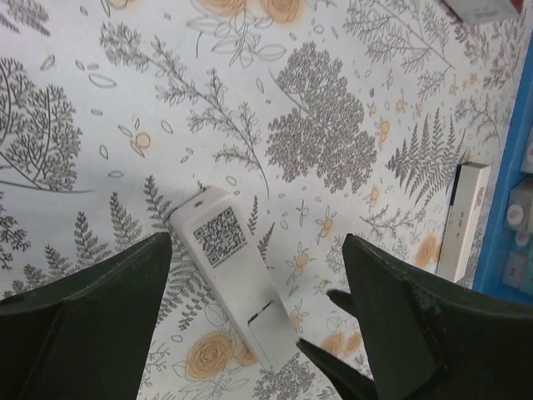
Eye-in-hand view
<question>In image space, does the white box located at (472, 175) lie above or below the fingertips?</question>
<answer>above</answer>
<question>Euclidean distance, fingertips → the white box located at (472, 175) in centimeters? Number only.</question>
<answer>33</answer>
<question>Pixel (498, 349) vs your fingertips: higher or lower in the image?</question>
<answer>lower</answer>
